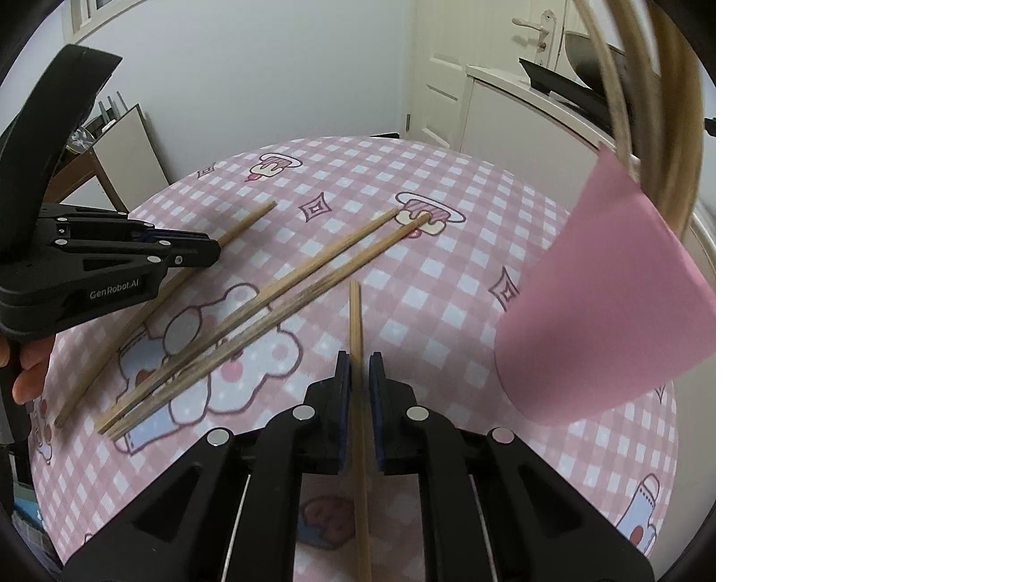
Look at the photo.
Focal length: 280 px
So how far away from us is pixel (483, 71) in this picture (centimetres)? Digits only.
31
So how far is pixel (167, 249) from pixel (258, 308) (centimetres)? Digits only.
6
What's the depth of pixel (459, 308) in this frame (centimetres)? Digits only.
14
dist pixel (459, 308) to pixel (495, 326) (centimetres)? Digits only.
2
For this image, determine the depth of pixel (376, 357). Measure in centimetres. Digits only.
11
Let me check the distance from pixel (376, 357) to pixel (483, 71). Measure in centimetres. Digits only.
48
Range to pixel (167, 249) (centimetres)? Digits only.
12
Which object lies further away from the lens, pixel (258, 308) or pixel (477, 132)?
pixel (477, 132)
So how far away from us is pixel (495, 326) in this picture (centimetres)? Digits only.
14
